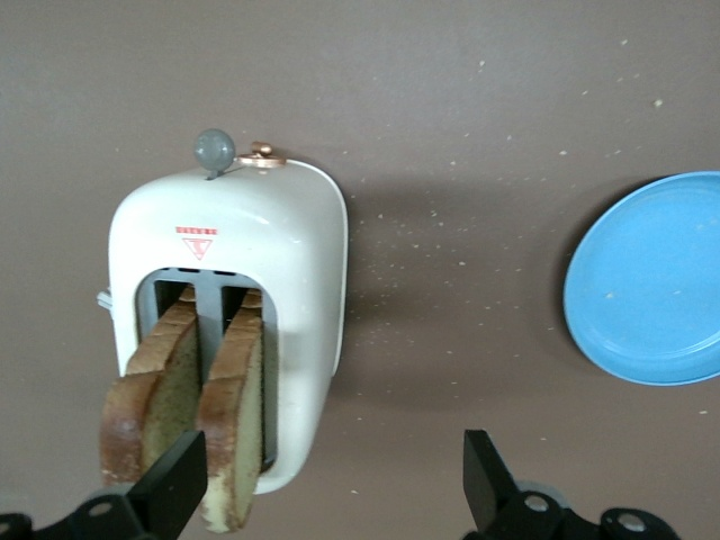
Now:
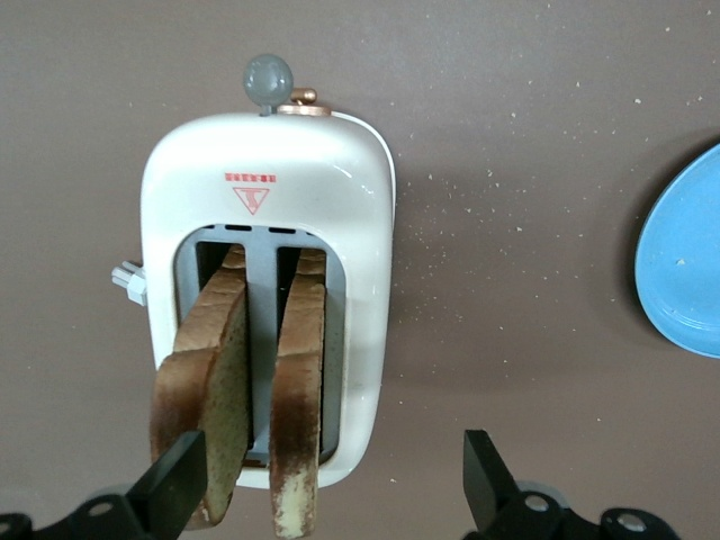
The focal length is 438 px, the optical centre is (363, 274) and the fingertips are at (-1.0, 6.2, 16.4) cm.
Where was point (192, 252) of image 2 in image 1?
[152, 289]
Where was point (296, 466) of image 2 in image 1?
[216, 470]
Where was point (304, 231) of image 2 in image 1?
[242, 274]
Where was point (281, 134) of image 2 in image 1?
[222, 196]
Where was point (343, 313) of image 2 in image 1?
[276, 342]
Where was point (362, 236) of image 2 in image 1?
[291, 279]
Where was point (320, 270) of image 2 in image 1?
[260, 305]
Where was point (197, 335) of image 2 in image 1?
[145, 361]
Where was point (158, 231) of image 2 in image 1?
[123, 271]
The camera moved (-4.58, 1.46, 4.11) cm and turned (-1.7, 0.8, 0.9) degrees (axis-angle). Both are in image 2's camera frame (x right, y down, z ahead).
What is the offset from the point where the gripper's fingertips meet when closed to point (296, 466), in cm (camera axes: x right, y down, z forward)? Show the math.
In image 1: (216, 470)
Lens distortion: small
Corrected for the turn = (216, 470) rotated by (1.7, -0.8, -0.9) degrees = (214, 458)
Parallax in x = 214 - 296 = -82 px
Pixels from centre = 214 - 363 = -149 px
Depth = (focal length × move right - pixels from centre × move ahead) / parallax = (438 × (-4.58) - (-149) × 4.11) / (-82) = (-2006.04 - (-612.39)) / (-82) = -1393.65 / (-82) = 17.0 cm
Right of the camera = (x - centre x) × depth / focal length = (296 - 363) × 17.0 / 438 = -2.6 cm
Down from the camera = (y - centre y) × depth / focal length = (466 - 274) × 17.0 / 438 = 7.5 cm
From the fingertips = (right, down, depth) - fingertips = (-2.6, 7.5, 17.0) - (-1.0, 6.2, 16.4) = (-1.6, 1.3, 0.6) cm
Between the fingers? maybe
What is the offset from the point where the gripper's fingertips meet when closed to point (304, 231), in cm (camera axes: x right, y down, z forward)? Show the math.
In image 1: (242, 274)
Lens distortion: small
Corrected for the turn = (242, 274) rotated by (1.7, -0.8, -0.9) degrees = (235, 263)
Parallax in x = 235 - 304 = -69 px
Pixels from centre = 235 - 363 = -128 px
Depth = (focal length × move right - pixels from centre × move ahead) / parallax = (438 × (-4.58) - (-128) × 4.11) / (-69) = (-2006.04 - (-526.08)) / (-69) = -1479.96 / (-69) = 21.4 cm
Right of the camera = (x - centre x) × depth / focal length = (304 - 363) × 21.4 / 438 = -2.9 cm
Down from the camera = (y - centre y) × depth / focal length = (231 - 274) × 21.4 / 438 = -2.1 cm
From the fingertips = (right, down, depth) - fingertips = (-2.9, -2.1, 21.4) - (-1.0, 6.2, 16.4) = (-1.9, -8.3, 5.0) cm
Between the fingers? no
